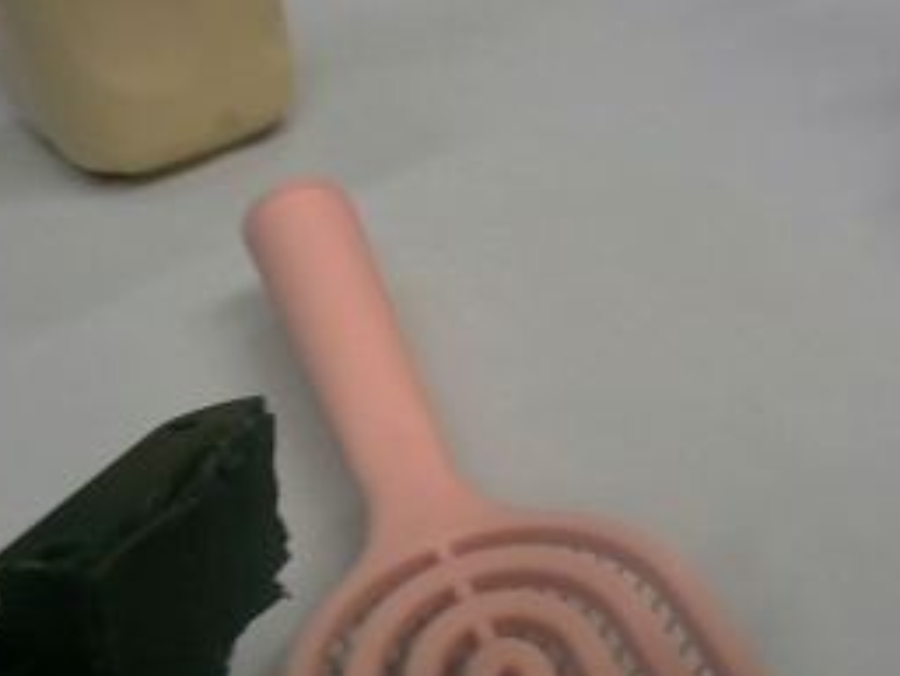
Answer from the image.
Input: Sliding the camera sideways to get the cream-coloured cup at (145,75) out of the shot quickest, which way should it move, left or right?
Output: Right.
Input: If this photo were flipped top-to-bottom, would the brush handle at (306,239) be to the left or right of the cream-coloured cup at (145,75)?
Output: Right.
Input: To push the brush handle at (306,239) off the farther of the photo's left and right edges, which side of it do I poke, right or left?
Output: Left.
